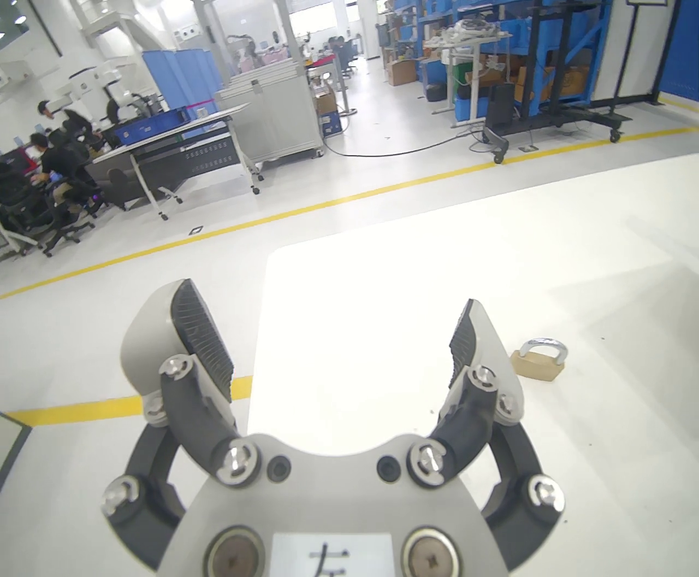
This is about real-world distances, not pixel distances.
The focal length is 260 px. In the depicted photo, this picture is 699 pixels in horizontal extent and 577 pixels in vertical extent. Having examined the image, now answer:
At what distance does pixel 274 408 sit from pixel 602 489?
12.60 inches

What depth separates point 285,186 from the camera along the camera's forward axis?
2.50 meters

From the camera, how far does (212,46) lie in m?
2.26

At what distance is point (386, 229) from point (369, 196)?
1658 millimetres

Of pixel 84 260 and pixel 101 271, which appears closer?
pixel 101 271

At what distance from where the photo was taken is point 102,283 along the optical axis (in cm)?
206.3

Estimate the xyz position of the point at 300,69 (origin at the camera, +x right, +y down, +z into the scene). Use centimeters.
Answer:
(-39.0, -217.3, 248.4)

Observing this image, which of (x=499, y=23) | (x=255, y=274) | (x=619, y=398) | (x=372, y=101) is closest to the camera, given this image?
(x=619, y=398)

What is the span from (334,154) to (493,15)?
8.997 feet

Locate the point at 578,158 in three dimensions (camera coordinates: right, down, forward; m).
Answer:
(1.711, -0.936, 1.749)

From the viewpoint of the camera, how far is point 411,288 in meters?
0.38

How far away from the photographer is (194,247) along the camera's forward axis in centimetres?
210.7

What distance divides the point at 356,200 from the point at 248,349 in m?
1.38

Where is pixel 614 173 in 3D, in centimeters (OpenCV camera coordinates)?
(53.7, -22.6, 46.5)

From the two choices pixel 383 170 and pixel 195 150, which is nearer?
pixel 383 170

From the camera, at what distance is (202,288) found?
1701 mm

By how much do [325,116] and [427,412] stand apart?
398.2 centimetres

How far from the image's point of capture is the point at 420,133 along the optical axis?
273.7cm

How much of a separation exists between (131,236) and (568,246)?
3336mm

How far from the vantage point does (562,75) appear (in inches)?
68.87

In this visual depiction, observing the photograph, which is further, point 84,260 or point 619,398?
point 84,260

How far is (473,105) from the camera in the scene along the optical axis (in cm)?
242.8

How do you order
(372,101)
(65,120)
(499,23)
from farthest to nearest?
1. (372,101)
2. (65,120)
3. (499,23)
